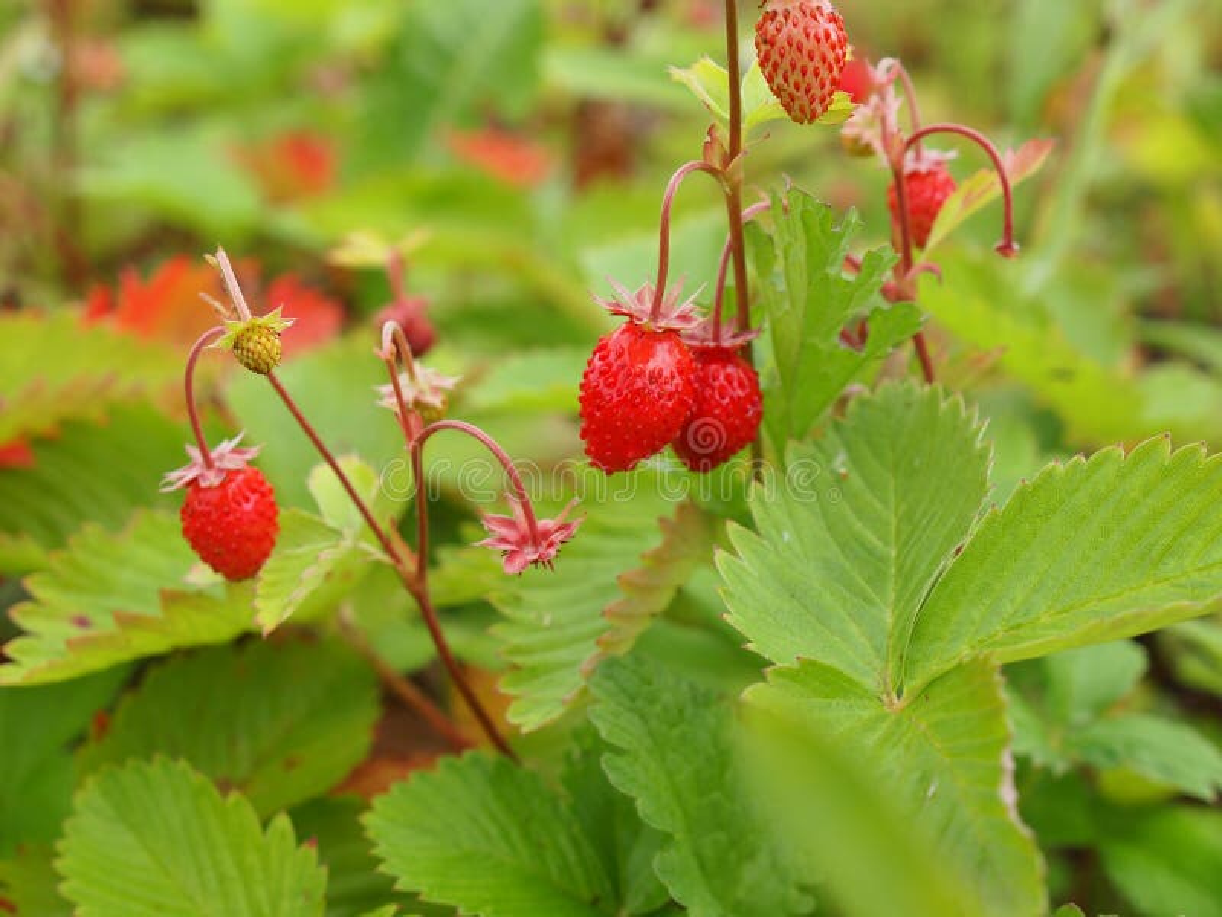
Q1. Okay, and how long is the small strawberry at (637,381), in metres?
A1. Estimated 0.016 m.

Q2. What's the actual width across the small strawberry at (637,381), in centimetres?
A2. The small strawberry at (637,381): about 1.0 cm.

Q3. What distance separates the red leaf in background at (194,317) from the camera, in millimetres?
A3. 271 mm.

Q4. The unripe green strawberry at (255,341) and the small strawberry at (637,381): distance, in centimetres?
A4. Estimated: 3.3 cm.

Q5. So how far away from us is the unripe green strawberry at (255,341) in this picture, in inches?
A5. Depth: 6.4 in.

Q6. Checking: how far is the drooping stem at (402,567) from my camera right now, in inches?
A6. About 7.0 in from the camera.

